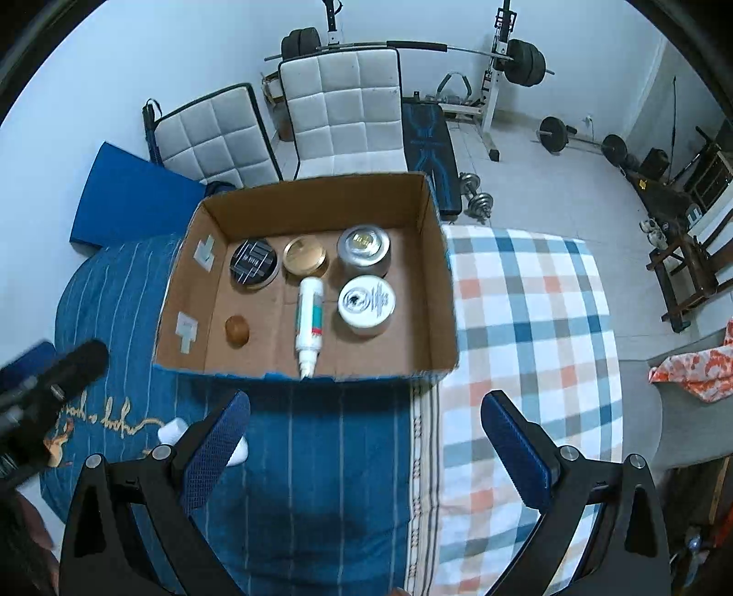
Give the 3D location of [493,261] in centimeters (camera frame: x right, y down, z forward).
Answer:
(19.3, -7.3, 39.0)

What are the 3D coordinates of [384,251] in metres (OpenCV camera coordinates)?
(0.024, -0.071, 0.341)

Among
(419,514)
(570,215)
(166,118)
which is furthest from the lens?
(570,215)

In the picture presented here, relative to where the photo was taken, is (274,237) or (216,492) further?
(274,237)

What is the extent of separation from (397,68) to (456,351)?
0.89 m

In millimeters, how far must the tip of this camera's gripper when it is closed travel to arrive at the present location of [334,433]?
224

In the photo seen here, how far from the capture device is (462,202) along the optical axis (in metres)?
1.19

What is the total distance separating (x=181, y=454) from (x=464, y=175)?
59.92 inches

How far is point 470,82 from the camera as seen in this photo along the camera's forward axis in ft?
4.39

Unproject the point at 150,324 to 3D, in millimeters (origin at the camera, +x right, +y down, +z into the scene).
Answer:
(-368, 25, 384)

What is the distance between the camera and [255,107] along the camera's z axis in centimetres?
63.3

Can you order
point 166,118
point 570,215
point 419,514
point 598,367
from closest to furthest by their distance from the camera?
point 419,514 → point 598,367 → point 166,118 → point 570,215

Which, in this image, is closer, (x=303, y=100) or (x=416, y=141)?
(x=303, y=100)

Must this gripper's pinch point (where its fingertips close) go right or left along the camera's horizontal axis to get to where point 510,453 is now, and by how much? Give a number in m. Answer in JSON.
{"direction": "right", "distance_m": 0.048}

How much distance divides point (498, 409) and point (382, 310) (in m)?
0.24

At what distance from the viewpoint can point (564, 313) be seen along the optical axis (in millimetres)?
351

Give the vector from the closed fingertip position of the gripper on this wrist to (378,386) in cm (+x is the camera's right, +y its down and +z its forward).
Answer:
(1.6, 5.7, 20.8)

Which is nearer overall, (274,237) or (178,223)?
(274,237)

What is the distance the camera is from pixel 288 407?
0.33 m

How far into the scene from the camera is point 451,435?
12.12 inches

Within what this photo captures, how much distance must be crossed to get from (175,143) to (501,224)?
1453 mm

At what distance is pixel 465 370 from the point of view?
0.34 meters

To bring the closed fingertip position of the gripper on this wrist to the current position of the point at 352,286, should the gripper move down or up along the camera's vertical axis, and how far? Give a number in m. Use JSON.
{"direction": "up", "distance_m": 0.065}

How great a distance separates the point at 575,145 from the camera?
1562mm

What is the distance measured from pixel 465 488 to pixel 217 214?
512 mm

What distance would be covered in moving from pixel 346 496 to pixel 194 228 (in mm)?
409

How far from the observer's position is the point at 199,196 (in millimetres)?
755
